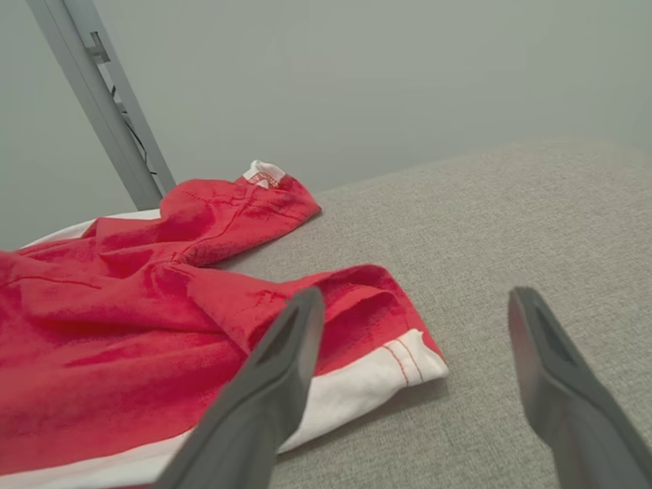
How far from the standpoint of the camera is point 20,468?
176mm

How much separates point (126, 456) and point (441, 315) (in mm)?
138

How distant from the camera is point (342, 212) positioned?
0.338m

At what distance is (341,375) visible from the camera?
0.169 meters

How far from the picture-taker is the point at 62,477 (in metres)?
0.169

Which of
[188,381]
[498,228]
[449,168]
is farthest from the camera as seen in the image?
[449,168]

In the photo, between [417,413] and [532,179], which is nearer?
[417,413]

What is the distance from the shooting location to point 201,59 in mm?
628

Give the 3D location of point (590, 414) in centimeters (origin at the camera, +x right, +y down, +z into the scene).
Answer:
(4.2, 2.7, 6.6)

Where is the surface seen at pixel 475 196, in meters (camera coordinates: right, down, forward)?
(0.105, -0.034, 0.313)

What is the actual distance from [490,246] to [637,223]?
0.087 m

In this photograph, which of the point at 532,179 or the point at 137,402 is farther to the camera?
the point at 532,179

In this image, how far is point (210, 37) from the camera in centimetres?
61.5

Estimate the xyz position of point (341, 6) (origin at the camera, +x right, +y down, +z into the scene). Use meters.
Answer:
(0.020, -0.309, 0.606)

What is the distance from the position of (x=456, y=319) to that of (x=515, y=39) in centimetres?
58.6

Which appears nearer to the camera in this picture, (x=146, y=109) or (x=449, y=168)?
(x=449, y=168)

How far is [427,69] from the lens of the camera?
0.650 meters

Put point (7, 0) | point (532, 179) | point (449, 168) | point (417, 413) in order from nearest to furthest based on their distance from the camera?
1. point (417, 413)
2. point (532, 179)
3. point (449, 168)
4. point (7, 0)

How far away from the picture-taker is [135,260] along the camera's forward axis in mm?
290

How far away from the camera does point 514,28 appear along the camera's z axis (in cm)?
63.1

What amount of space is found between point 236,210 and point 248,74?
1.245 ft

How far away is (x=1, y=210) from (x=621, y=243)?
0.758m

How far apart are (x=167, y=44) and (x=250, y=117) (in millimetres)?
128
